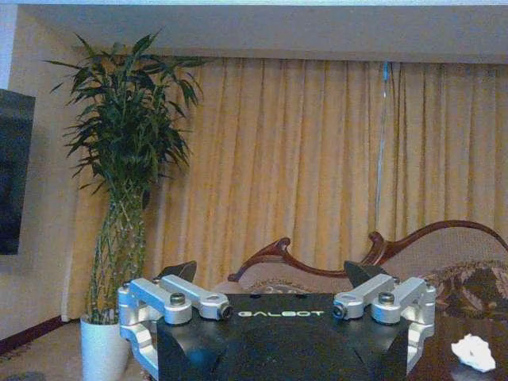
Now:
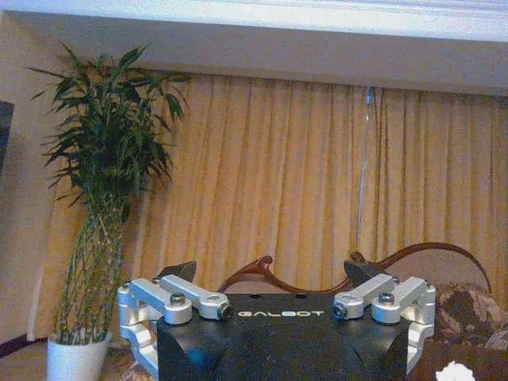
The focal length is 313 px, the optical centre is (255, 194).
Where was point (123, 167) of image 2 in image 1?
[141, 155]
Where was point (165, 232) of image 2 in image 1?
[184, 217]
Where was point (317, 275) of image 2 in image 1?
[335, 255]
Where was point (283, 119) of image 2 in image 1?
[298, 100]
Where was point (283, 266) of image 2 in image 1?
[302, 246]
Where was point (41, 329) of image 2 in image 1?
[74, 310]
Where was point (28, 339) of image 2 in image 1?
[62, 320]
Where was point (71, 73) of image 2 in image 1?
[86, 63]
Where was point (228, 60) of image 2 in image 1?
[240, 42]
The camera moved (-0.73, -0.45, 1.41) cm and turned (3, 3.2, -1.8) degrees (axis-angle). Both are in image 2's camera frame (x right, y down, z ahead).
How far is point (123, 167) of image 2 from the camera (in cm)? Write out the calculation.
Match in image 1: (141, 155)
Lens distortion: small
Without the rotation = (141, 155) rotated by (-3, -3.2, 1.8) degrees = (123, 167)
Disparity in x = 123 - 123 = 0 px, too small to triangulate
Estimated depth ≈ 189.5 cm
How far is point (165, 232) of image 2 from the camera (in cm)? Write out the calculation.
Match in image 1: (184, 217)
Lens distortion: small
Without the rotation = (184, 217) rotated by (-3, -3.2, 1.8) degrees = (164, 231)
Disparity in x = 164 - 165 = -1 px, too small to triangulate
Estimated depth ≈ 251.4 cm
